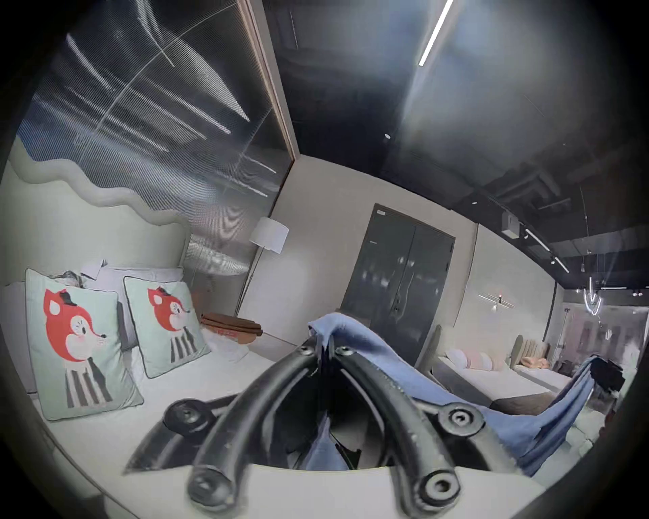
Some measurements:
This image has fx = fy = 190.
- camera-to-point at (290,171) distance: 2.76 meters
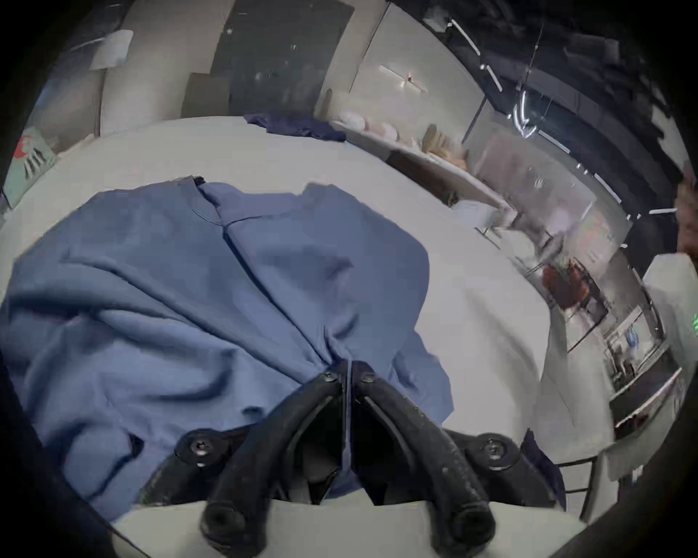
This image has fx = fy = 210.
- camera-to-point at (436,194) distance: 1.36 meters
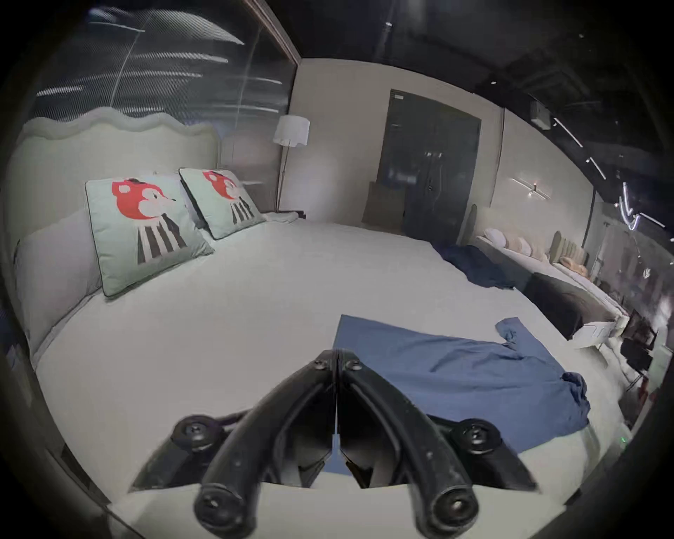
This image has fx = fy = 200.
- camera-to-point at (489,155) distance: 2.15 meters
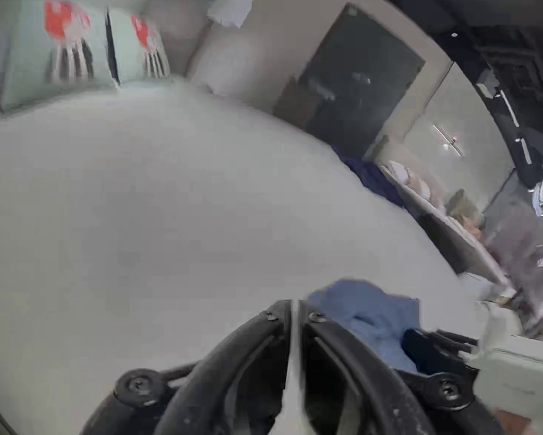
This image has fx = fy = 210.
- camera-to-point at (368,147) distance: 2.92 meters
